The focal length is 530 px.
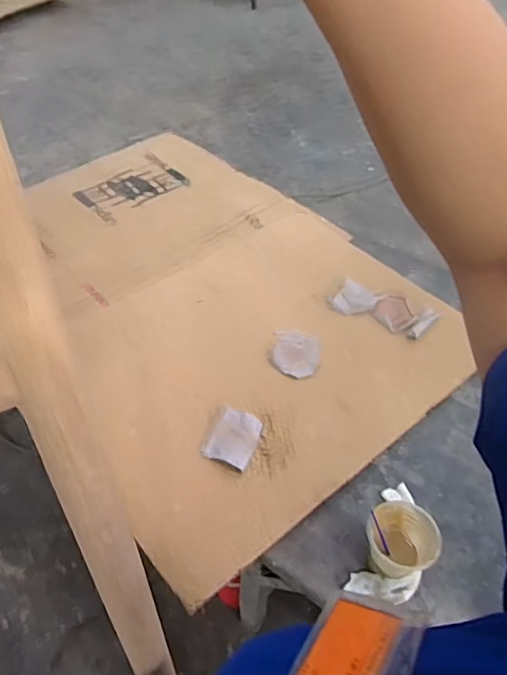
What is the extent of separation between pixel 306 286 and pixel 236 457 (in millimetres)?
539

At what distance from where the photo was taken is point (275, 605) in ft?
4.761

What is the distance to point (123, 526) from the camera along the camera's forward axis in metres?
0.365

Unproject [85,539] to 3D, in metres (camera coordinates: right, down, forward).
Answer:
(-0.109, 0.131, 0.345)

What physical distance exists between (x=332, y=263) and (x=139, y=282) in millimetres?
521

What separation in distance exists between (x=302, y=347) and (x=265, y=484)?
14.38 inches

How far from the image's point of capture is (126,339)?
126.5 cm

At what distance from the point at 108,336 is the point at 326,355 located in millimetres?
524

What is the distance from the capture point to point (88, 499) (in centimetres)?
32.8

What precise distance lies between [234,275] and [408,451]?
0.656 m

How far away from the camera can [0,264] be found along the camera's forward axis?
0.244 m

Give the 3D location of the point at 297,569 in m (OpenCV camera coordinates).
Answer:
(0.078, 0.405, 0.930)

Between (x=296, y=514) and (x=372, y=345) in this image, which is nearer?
(x=296, y=514)

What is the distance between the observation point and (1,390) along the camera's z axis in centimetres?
28.0

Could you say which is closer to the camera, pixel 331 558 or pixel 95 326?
pixel 331 558

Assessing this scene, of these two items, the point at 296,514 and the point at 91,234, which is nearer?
the point at 296,514

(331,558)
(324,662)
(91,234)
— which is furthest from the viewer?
(91,234)

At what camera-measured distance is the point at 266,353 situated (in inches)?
49.42

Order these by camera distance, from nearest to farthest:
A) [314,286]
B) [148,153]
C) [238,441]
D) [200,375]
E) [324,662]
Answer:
1. [324,662]
2. [238,441]
3. [200,375]
4. [314,286]
5. [148,153]

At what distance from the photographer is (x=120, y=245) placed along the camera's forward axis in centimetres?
152.3

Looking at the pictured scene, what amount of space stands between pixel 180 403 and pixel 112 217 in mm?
758

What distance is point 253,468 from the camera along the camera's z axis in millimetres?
1043

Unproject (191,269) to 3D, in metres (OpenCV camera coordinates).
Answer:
(-0.169, -0.186, 1.460)
